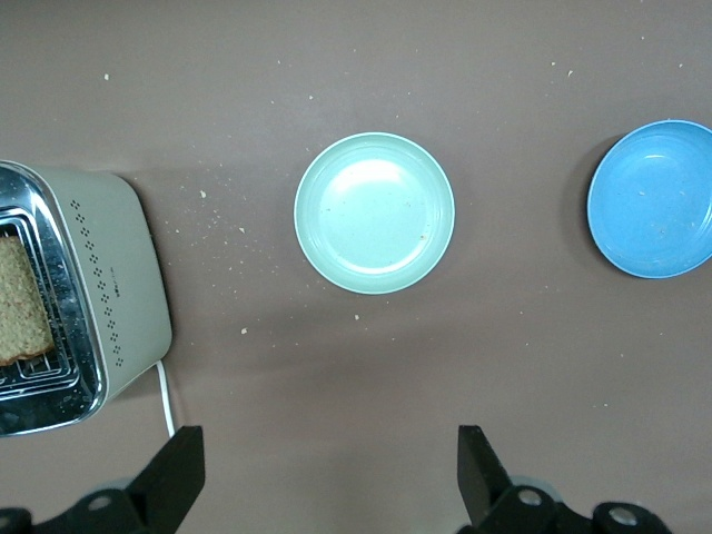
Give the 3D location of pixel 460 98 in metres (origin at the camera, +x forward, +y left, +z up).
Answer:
(0.535, -0.125, 0.216)

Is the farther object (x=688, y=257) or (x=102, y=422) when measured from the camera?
(x=102, y=422)

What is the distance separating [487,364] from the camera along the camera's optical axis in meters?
0.59

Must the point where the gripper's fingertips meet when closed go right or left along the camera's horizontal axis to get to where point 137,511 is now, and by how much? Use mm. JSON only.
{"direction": "left", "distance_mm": 45}

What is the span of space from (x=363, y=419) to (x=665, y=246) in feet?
1.53

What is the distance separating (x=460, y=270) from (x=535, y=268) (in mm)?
101

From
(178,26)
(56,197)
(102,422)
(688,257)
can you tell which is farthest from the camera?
(102,422)

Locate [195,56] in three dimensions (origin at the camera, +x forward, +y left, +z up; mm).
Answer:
(518, 199, 261)

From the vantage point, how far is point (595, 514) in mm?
97

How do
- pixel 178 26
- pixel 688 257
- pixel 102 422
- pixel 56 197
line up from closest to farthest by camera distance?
1. pixel 56 197
2. pixel 178 26
3. pixel 688 257
4. pixel 102 422

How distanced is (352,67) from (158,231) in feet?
1.05

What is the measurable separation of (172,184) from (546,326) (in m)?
0.53

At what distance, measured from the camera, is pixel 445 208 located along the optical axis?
54.0 centimetres

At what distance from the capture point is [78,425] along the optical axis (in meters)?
0.59

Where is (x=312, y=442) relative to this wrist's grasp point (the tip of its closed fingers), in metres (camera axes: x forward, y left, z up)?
(0.439, 0.056, -0.177)

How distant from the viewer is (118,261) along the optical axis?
0.45m

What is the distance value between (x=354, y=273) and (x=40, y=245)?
33.0cm

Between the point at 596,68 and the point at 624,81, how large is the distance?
0.04m

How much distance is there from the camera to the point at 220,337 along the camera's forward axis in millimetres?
575

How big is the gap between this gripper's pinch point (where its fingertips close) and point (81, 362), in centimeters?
33.3

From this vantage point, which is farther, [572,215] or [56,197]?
[572,215]

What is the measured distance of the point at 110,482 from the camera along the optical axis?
604mm

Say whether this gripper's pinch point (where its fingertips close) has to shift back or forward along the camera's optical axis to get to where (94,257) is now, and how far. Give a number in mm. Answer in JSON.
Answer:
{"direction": "forward", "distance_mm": 247}

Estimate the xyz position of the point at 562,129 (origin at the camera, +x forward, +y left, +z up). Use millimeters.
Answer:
(543, -257, 180)

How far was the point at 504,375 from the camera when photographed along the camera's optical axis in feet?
1.95

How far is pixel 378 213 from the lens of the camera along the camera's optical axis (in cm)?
55.0
